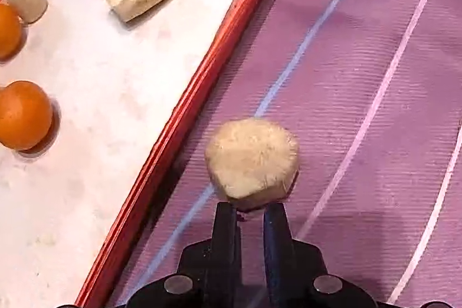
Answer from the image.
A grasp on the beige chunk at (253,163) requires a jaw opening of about 3.2 cm.
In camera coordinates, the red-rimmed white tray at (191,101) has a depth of 13.6 cm.
